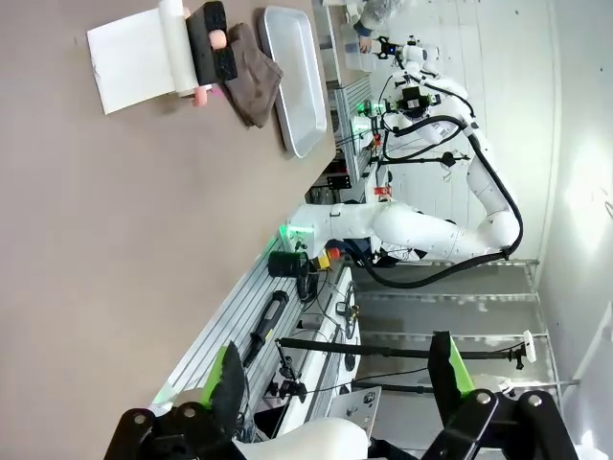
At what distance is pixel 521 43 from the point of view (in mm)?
2662

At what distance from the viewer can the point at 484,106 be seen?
10.387 feet

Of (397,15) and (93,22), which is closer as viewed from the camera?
(93,22)

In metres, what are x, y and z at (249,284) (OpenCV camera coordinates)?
(-0.156, 0.131, 0.913)

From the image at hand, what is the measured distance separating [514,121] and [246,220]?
358.9cm

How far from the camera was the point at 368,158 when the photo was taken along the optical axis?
2.43 meters

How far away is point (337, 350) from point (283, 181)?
411mm

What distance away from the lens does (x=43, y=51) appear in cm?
23.5

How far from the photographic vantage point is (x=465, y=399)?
0.297 ft

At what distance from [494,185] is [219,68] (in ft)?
3.01

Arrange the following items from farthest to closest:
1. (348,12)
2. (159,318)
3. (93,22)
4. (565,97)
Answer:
1. (565,97)
2. (348,12)
3. (159,318)
4. (93,22)

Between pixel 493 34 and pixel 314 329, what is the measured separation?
336.5 cm

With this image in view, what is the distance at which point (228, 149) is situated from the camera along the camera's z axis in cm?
56.9

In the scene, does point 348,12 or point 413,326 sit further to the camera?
point 413,326

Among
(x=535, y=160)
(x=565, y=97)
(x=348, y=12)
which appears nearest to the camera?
(x=348, y=12)

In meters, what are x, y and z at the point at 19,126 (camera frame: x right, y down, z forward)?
(-0.265, -0.100, 0.228)

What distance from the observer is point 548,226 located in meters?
3.42

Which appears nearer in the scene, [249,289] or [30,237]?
[30,237]

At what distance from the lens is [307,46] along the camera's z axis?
34.37 inches

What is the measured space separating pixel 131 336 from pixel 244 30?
21.96 inches

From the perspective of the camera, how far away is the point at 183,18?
0.30 meters

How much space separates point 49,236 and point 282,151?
567mm

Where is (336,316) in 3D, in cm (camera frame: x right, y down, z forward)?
(11.0, 31.1, 129.7)
